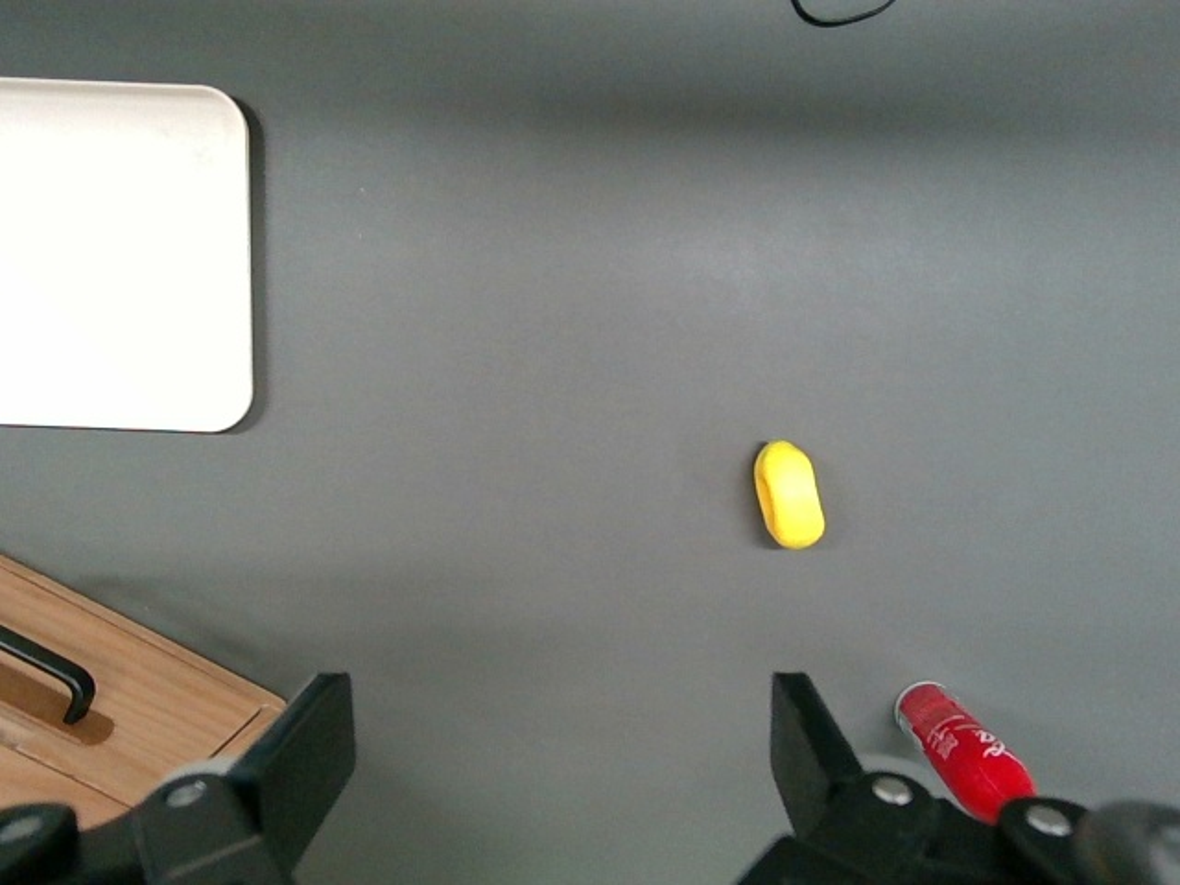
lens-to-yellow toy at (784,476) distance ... 21.0 in.
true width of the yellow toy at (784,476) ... 1.7 in.
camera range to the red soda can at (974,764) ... 19.3 in.
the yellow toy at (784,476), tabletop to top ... 2.0 in.
